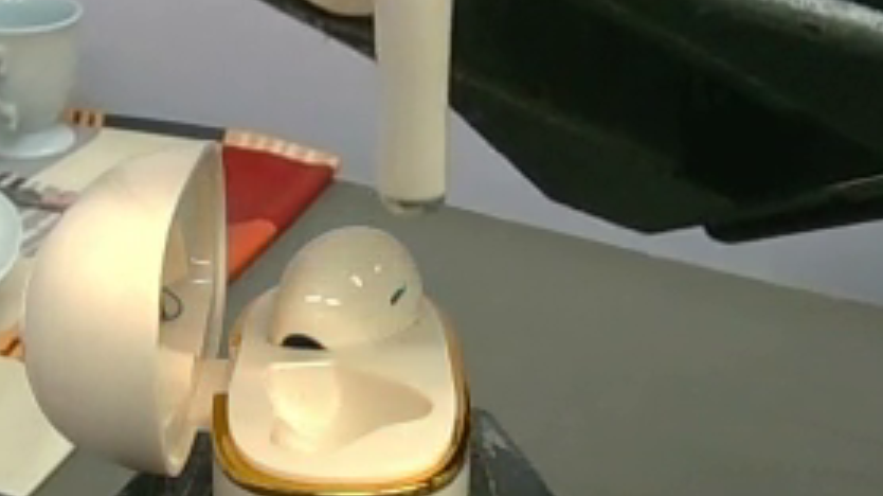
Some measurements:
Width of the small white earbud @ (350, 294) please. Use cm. 1.3
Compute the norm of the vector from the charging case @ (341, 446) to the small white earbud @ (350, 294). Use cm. 2.0
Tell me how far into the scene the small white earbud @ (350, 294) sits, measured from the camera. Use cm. 11.7
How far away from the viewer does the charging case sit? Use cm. 10.1
